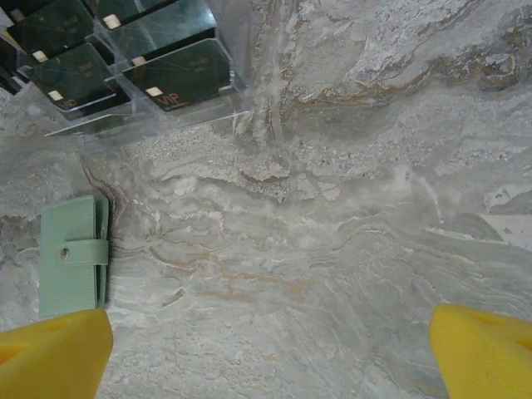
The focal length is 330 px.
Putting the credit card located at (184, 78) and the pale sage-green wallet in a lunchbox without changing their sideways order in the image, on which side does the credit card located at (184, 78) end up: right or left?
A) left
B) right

B

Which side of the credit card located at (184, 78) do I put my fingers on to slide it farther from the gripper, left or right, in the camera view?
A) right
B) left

A

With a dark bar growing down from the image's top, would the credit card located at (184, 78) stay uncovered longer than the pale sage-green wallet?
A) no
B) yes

A

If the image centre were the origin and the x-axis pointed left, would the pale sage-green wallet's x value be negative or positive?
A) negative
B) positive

B

